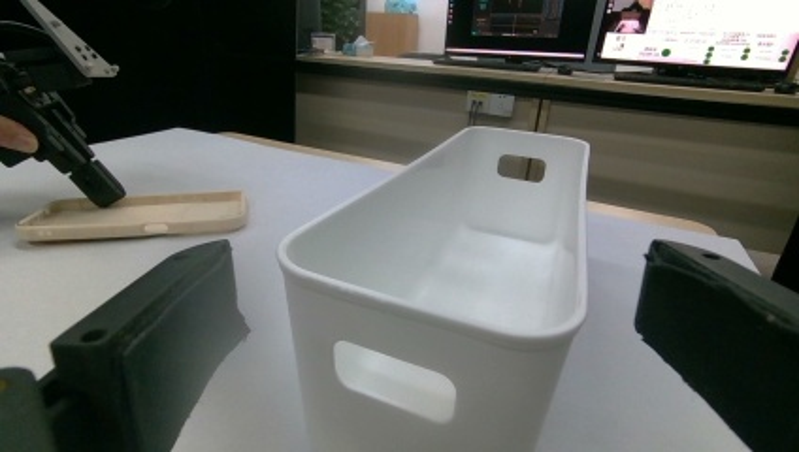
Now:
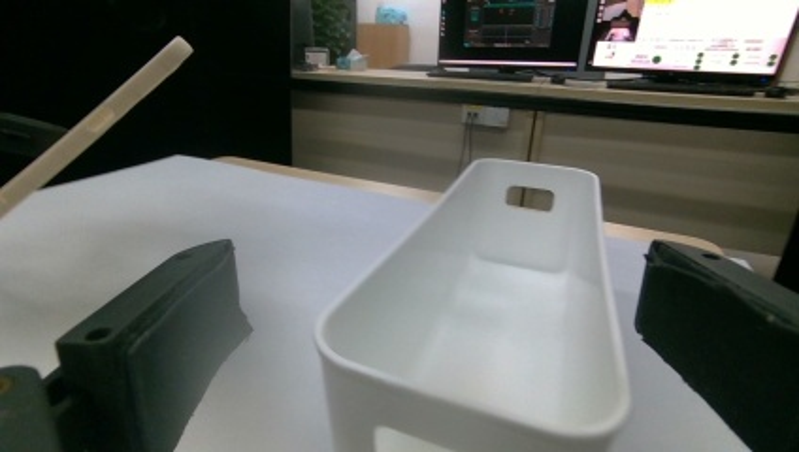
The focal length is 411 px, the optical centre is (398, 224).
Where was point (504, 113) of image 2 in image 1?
[509, 102]
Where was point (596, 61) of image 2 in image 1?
[604, 52]
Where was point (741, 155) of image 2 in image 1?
[747, 151]
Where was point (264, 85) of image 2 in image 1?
[269, 67]
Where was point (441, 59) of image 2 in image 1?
[448, 47]
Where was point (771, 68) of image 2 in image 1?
[783, 64]
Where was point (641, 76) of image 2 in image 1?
[651, 69]
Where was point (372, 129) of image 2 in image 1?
[376, 115]
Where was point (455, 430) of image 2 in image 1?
[408, 339]
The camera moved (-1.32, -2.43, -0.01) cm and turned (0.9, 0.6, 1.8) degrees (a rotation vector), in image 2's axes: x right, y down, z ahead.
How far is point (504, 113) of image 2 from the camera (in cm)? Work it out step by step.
In image 1: (509, 102)
Lens distortion: small
Without the rotation = (509, 102) rotated by (-0.9, -0.6, -1.8) degrees = (500, 106)
Shift in y = 106 - 113 = -7 px, too small to triangulate
Estimated depth ≈ 147.7 cm
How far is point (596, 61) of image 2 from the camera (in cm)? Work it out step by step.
In image 1: (604, 52)
Lens distortion: small
Without the rotation = (604, 52) rotated by (-0.9, -0.6, -1.8) degrees = (592, 54)
Shift in y = 54 - 61 = -7 px, too small to triangulate
Estimated depth ≈ 158.9 cm
